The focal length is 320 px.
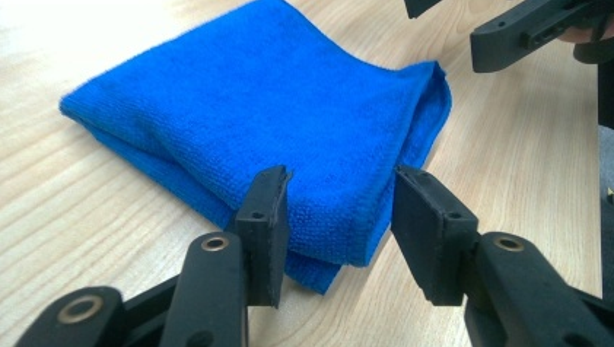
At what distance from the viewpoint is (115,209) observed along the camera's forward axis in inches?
5.18

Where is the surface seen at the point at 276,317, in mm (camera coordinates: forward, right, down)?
(120, -12, 55)

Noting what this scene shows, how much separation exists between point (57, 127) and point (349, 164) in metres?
0.14

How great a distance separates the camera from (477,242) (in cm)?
6.8

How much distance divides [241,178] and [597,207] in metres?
0.22

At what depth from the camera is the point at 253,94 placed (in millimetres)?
165

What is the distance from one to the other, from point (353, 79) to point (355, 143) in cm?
5.8

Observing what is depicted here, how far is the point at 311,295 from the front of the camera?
0.419 feet

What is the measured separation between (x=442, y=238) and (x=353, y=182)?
5.3cm

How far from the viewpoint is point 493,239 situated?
0.220 ft

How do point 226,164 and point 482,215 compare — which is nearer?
point 226,164

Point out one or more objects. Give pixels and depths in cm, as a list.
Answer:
- folded blue cloth [276, 123]: 15.7 cm

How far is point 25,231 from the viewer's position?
0.392 ft

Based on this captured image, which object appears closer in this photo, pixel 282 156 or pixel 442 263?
pixel 442 263

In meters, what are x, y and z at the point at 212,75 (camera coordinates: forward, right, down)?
(0.163, -0.049, -0.051)

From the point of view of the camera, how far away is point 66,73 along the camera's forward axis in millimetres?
169

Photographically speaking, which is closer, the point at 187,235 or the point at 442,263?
the point at 442,263

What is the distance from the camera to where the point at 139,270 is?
120 mm
